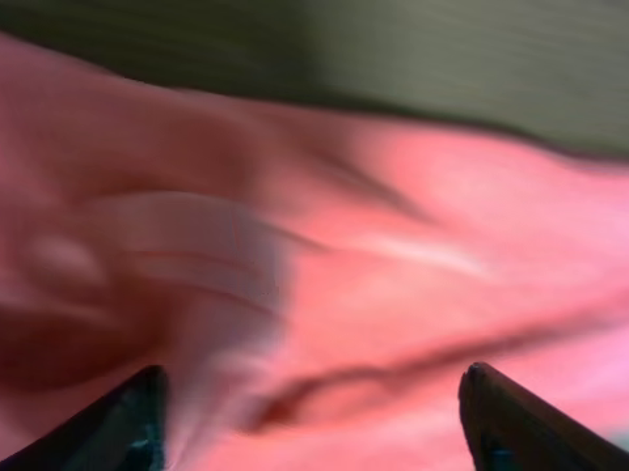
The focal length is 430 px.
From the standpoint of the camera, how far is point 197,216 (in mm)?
145

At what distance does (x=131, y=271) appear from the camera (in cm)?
14.1

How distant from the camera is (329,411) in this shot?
18.8 cm

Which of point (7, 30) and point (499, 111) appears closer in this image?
point (7, 30)

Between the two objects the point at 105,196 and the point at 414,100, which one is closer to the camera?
the point at 105,196

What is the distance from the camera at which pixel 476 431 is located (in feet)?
0.304

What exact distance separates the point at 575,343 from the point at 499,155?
0.129 metres

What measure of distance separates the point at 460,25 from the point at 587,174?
0.337ft

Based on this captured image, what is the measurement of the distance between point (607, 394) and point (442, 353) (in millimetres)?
141

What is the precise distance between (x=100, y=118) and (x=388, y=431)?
7.06 inches

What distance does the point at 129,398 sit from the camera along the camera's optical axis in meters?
0.081

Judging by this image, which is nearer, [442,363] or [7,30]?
[7,30]

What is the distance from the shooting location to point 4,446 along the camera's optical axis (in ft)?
0.465

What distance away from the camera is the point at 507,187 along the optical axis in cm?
19.1

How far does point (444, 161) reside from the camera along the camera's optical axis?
17.6cm

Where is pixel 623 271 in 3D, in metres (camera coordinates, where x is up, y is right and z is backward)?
(-0.020, 0.174, -0.236)

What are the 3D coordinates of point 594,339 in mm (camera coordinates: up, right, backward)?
(-60, 161, -242)

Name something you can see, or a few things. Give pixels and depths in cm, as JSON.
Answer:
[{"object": "wrinkled red cloth", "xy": [485, 224], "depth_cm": 19.2}]
